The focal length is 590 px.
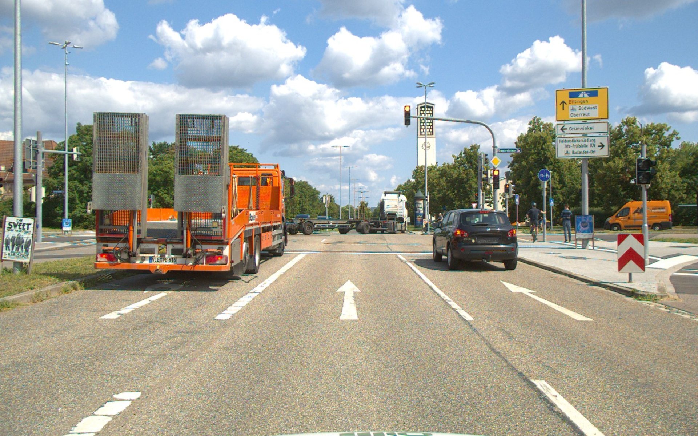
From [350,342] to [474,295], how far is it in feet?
14.5

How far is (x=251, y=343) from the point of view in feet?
22.3

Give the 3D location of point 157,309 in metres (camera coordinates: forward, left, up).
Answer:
(9.19, 3.09, -1.41)

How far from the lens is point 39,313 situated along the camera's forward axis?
8721mm

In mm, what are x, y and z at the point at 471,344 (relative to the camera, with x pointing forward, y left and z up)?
(6734, -1340, -1426)

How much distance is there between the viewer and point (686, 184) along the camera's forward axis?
170ft

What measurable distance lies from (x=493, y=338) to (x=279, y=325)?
111 inches

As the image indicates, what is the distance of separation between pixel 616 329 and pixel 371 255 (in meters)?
13.1

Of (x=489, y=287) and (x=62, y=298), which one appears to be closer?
(x=62, y=298)

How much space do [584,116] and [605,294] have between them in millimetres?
13299

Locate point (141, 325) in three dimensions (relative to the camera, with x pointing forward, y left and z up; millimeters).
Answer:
(7864, 2861, -1422)

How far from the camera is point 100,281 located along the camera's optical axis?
481 inches

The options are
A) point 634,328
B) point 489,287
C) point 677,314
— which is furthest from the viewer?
point 489,287

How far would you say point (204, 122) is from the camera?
10.9 meters

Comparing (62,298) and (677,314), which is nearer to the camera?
(677,314)

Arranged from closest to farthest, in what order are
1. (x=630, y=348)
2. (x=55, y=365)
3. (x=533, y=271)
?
(x=55, y=365) < (x=630, y=348) < (x=533, y=271)

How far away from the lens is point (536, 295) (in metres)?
10.8

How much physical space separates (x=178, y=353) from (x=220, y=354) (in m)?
0.46

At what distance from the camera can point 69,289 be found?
35.2 ft

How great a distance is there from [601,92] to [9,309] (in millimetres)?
20941

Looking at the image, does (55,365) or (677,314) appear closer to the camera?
(55,365)

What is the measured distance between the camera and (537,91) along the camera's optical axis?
75.0 feet

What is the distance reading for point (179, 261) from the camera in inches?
437
